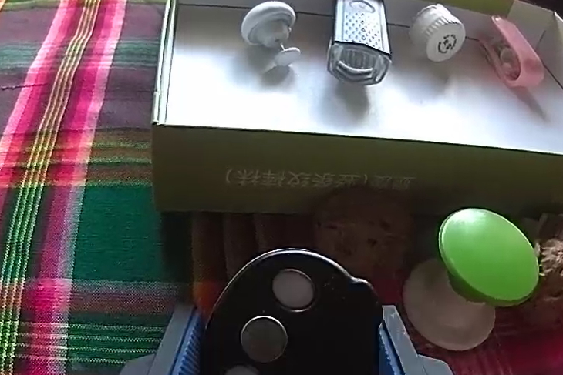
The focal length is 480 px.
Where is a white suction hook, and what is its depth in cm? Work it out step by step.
Position in the image: (267, 24)
Endpoints: (243, 39), (290, 32)
Span in the image = sqrt((290 - 243)**2 + (39 - 32)**2) = 48 px
Real span ~ 2.2 cm
Distance from the camera = focal length * real span / span in the image = 480 * 2.2 / 48 = 22.0 cm
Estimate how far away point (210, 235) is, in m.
0.15
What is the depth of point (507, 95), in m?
0.24
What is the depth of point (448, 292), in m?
0.14
